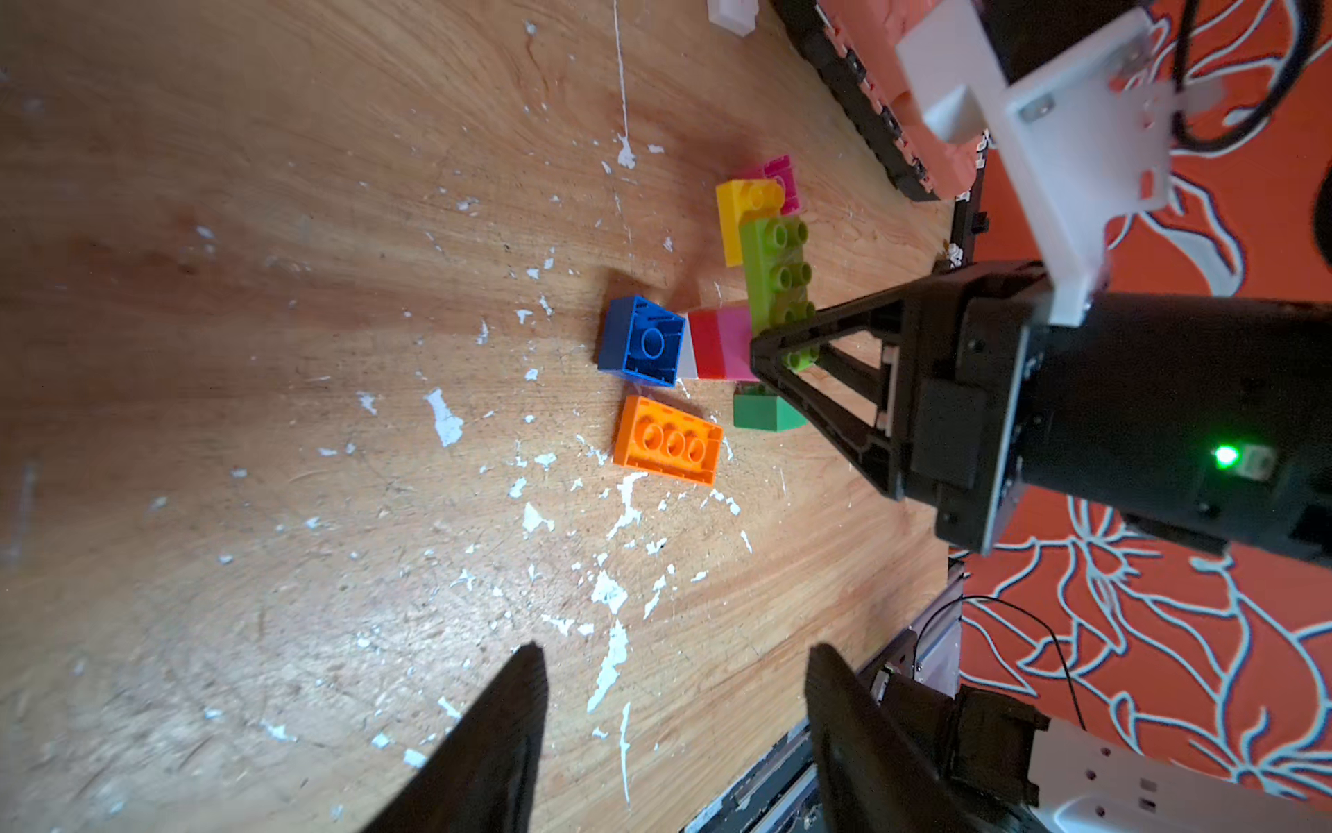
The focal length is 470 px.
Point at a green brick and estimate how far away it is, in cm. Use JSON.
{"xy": [779, 273], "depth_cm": 19.4}
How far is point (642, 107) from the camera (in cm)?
22.8
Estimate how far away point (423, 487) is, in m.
0.166
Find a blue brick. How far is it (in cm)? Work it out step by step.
Pixel: (645, 331)
Edge pixels: (603, 333), (681, 346)
Apparent size = √((681 − 603)² + (346 − 333)²) = 79 px
Physical size ≈ 3.7 cm
Distance = focal length × physical size / apparent size = 470 × 3.7 / 79 = 22.0 cm
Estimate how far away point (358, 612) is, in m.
0.154
